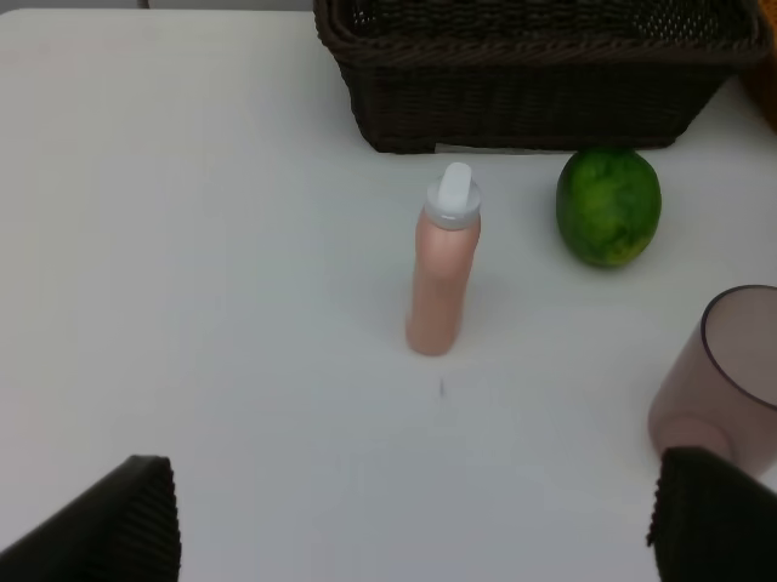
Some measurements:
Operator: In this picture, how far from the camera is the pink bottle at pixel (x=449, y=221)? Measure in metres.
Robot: 0.35 metres or so.
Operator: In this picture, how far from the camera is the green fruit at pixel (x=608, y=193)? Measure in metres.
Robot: 0.44 metres or so.
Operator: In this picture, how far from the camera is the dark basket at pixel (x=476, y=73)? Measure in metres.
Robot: 0.47 metres or so.
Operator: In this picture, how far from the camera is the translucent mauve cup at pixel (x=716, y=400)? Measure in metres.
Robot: 0.33 metres or so.
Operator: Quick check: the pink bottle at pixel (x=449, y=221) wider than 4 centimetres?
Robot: No
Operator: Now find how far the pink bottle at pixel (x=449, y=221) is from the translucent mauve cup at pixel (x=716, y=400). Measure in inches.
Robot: 6 inches
